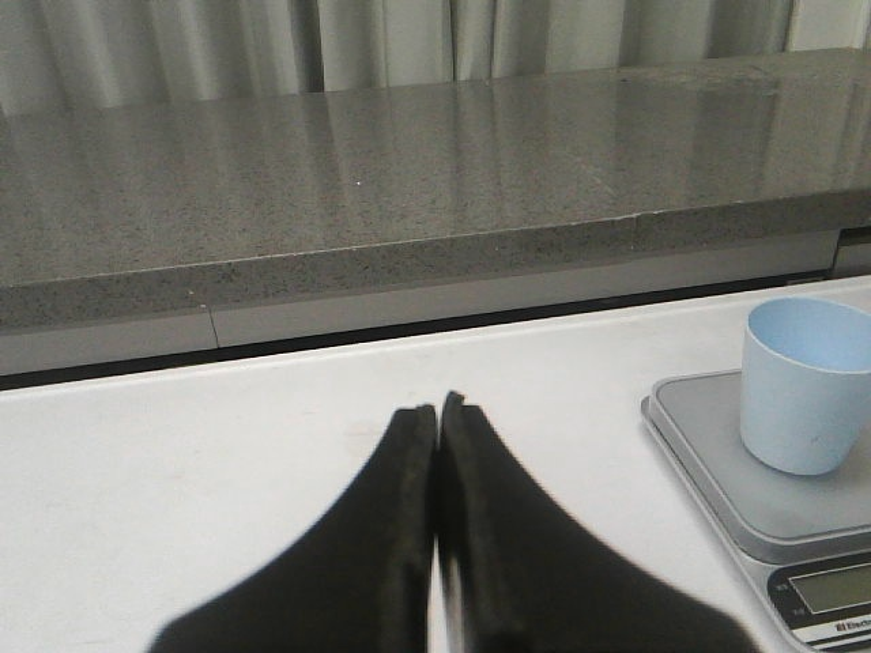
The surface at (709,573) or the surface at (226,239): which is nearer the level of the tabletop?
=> The surface at (709,573).
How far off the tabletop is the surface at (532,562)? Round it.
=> Approximately 11 inches.
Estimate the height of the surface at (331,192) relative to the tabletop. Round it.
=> Approximately 4 inches.
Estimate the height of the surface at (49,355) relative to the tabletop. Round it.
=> Approximately 1 inch.
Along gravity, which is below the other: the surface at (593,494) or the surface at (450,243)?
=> The surface at (593,494).
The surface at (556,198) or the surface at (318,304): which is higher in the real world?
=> The surface at (556,198).
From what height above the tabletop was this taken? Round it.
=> Approximately 13 inches.
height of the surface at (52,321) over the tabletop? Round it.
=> Approximately 2 inches.
